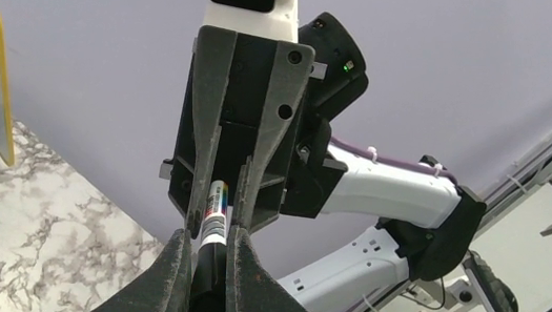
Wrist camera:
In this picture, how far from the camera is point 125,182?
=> Approximately 83.2cm
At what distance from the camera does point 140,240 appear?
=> Approximately 76.9cm
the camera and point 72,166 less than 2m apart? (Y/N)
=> Y
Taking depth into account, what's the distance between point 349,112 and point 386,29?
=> Approximately 14.1cm
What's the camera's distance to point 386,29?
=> Approximately 74.7cm
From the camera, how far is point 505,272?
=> Approximately 280.5cm
